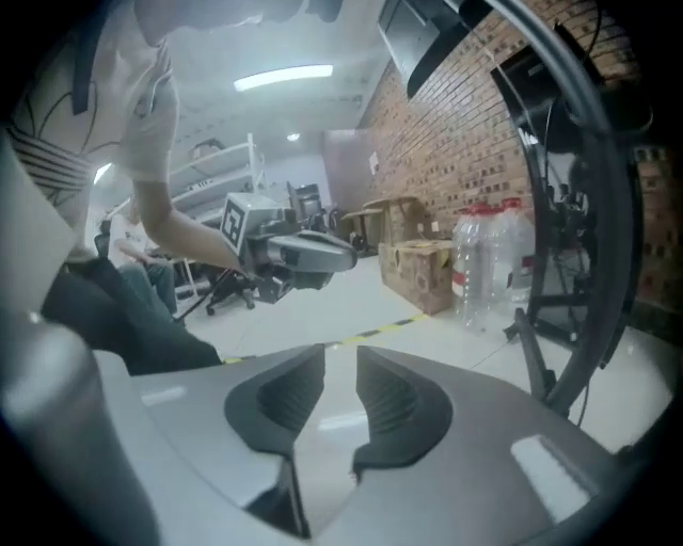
Q1. Work out which of the point at column 380, row 365 and the point at column 459, row 347 is closer to the camera.
A1. point at column 380, row 365

Q2. Give me the range from the camera to the point at column 449, row 191. In millimetres, please. Roughly is fine. Leave out the unit.
A2. 1090

Q3. What is the distance between the camera and the point at column 335, row 283? In millimetres, please. Roughly is fine. Leave out the unit.
A3. 1453

Q4. Judging by depth only, is the point at column 479, row 330 nearer to the viewer than the point at column 404, row 135? (Y/N)
A4. Y

Q5. How far away from the viewer does the point at column 457, row 154 sit? In millimetres, please. Roughly is fine. Leave out the unit.
A5. 894

Q6. Distance of the point at column 404, row 135 relative to the point at column 335, row 283? In millimetres, please. Roughly is fine. Leave out the unit.
A6. 1746

